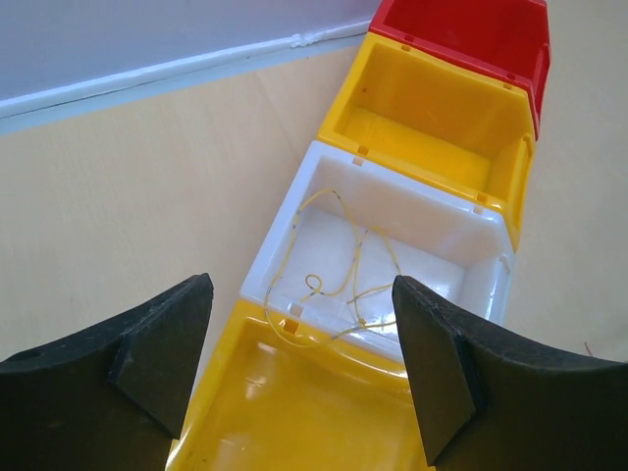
Someone sees this photo directly on a screen. Which half, left or right, should they look at to find the part of the adjoining white bin @ [449, 242]?
right

If you guide a person sharing the camera's view toward the adjoining white bin @ [449, 242] by clock directions, with 12 straight ahead, is it closer to 9 o'clock or 3 o'clock?
3 o'clock

